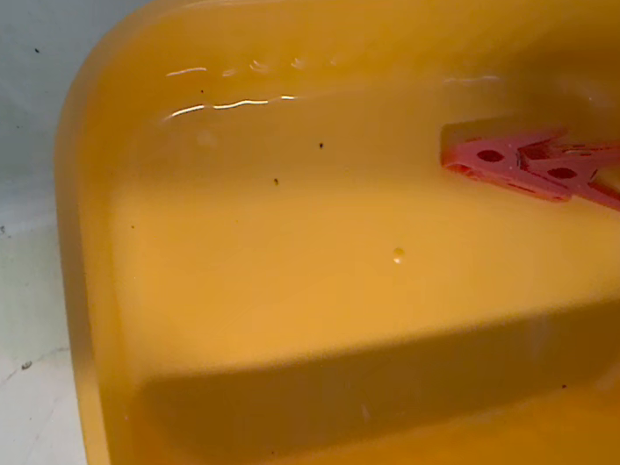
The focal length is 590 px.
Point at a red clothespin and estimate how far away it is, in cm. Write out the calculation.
Pixel: (529, 162)
Opposite edges: (546, 199), (559, 130)
Size in the image = √((559 - 546)² + (199 - 130)²) = 70 px
True size ≈ 2.9 cm
Depth = focal length · true size / size in the image = 590 · 2.9 / 70 = 24.4 cm
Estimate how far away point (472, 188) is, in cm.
24.4
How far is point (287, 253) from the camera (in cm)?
22.5
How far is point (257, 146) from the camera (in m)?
0.225
